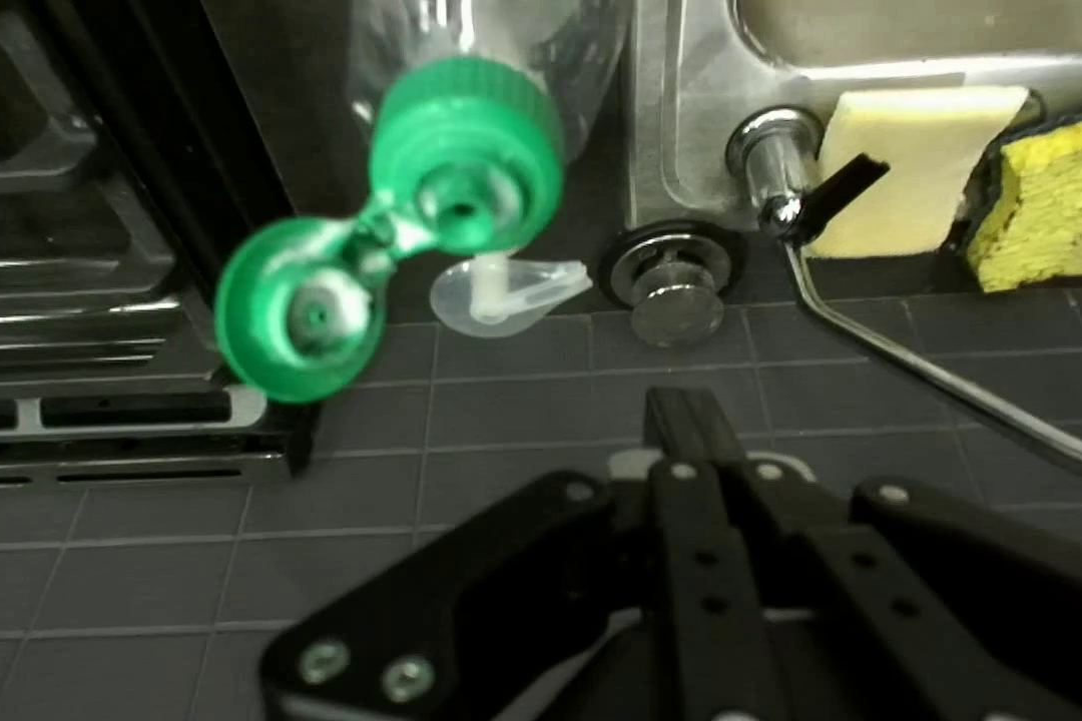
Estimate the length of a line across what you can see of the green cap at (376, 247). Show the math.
Real size ~ 6.2 cm
Edge pixels: (243, 381), (537, 87)
Size in pixels = sqrt((537 - 243)**2 + (381 - 87)**2) = 416 px
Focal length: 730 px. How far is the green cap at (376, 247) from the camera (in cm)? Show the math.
Depth = focal length * real size / size in pixels = 730 * 6.2 / 416 = 10.9 cm
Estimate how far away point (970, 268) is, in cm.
43.6
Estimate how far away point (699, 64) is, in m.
0.333
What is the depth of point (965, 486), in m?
0.391
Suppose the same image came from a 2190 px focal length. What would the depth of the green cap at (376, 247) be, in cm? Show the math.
Depth = focal length * real size / size in pixels = 2190 * 6.2 / 416 = 32.6 cm
